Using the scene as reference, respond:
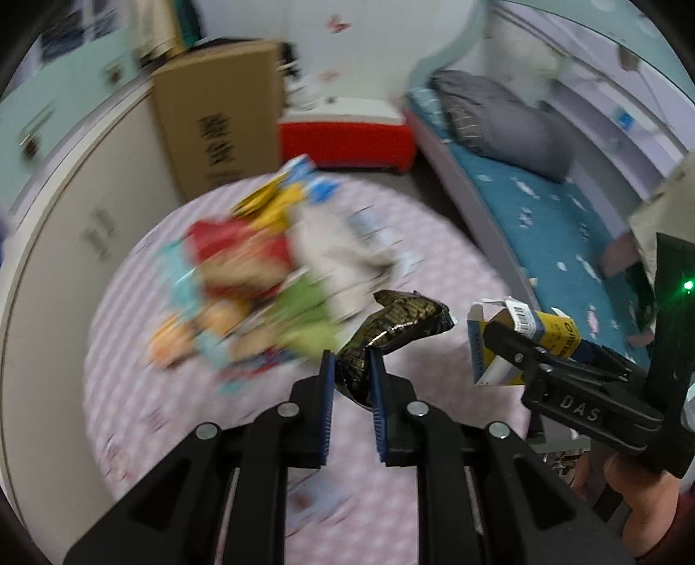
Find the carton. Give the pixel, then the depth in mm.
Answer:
(552,335), 150 mm

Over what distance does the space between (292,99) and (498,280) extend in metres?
1.33

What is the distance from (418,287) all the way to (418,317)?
19.8 cm

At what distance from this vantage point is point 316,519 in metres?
0.18

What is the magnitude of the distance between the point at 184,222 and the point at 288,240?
189 millimetres

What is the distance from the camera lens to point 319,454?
61 mm

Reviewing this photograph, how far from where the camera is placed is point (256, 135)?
830 mm

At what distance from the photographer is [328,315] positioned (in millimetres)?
245

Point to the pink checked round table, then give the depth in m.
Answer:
(183,417), 0.207 m

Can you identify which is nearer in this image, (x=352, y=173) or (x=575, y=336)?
(x=575, y=336)

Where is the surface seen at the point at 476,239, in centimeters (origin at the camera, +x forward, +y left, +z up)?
(100.7, -52.3, 21.1)

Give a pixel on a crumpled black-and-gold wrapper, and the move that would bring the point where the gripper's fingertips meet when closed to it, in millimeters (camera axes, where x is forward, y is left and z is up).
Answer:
[398, 320], offset (-8, -23, 21)

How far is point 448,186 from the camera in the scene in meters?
1.15

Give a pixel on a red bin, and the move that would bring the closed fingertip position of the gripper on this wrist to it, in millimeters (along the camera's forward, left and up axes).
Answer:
[343,139], offset (1125, 32, 833)

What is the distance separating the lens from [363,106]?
49.57 inches

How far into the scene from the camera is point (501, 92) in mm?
1133

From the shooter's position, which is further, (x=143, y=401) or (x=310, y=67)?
(x=310, y=67)

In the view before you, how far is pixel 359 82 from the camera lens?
1.25 meters

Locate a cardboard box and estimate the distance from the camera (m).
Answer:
(217, 117), 0.705 m

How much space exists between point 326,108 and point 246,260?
4.505ft

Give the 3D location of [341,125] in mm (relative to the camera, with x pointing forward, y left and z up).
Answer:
(1181, 42, 844)

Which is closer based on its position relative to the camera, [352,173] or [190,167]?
[190,167]

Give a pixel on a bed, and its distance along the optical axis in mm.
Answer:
[543, 204], 1009 mm
